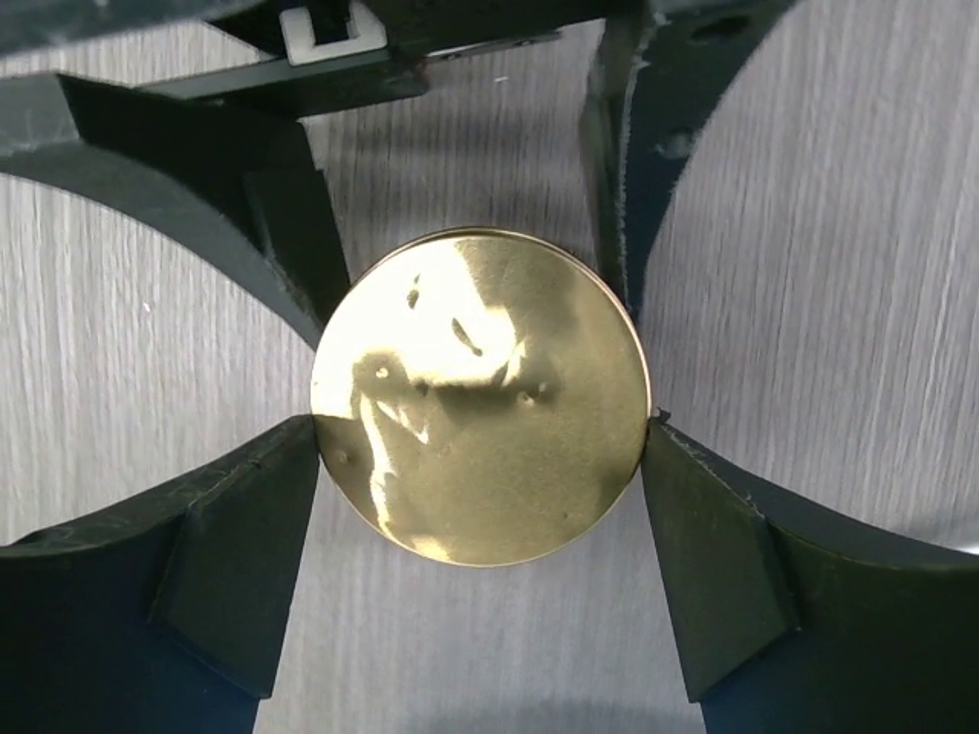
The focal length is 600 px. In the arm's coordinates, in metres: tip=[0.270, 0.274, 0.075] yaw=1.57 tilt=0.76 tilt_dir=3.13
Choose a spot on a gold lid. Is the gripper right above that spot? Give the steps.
Gold lid: pixel (484, 396)
Spot straight below the gripper: (480, 438)
Gap right in the picture ≈ 0.001 m
Gap up in the picture ≈ 0.012 m
Picture right, in the arm's axes = (cos(yaw), sin(yaw)) = (cos(1.57), sin(1.57)) = (0.001, 1.000)
Picture up, in the arm's axes = (-sin(yaw), cos(yaw)) = (-1.000, 0.001)
Move = gap right × picture right + gap up × picture up = 0.001 × (0.001, 1.000) + 0.012 × (-1.000, 0.001) = (-0.012, 0.001) m
Goal = tip + move = (0.270, 0.274) + (-0.012, 0.001) = (0.258, 0.275) m
Length of the move = √((-0.012)² + 0.001²) = 0.012 m
Lined up (within 0.02 m)? 0.012 < 0.02, so yes
